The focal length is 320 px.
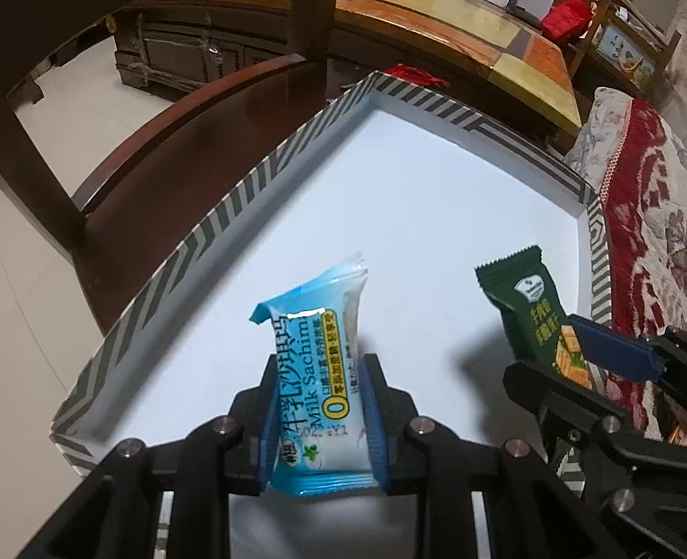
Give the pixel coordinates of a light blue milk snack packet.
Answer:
(316, 370)

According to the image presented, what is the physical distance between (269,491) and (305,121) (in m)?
0.267

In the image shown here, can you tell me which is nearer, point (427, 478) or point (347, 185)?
point (427, 478)

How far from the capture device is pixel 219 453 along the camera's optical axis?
65 mm

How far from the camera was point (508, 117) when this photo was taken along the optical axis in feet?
1.379

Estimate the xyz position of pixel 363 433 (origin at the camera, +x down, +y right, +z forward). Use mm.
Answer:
(51, 7, 97)

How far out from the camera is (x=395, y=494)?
0.222ft

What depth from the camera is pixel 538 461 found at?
0.062m

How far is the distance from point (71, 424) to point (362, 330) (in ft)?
0.496

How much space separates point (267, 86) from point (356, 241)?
204 mm

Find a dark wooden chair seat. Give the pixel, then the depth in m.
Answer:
[180, 142], 0.218 m

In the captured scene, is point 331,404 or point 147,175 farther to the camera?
point 147,175

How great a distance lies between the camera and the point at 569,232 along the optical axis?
22.8 cm

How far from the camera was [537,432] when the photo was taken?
14.6cm

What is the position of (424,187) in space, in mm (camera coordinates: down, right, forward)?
(-66, 59, 219)

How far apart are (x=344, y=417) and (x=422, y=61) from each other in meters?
0.541

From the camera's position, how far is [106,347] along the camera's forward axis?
10.4 cm

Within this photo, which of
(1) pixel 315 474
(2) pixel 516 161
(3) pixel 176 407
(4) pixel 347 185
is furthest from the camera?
(2) pixel 516 161

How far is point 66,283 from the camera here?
1.850 ft
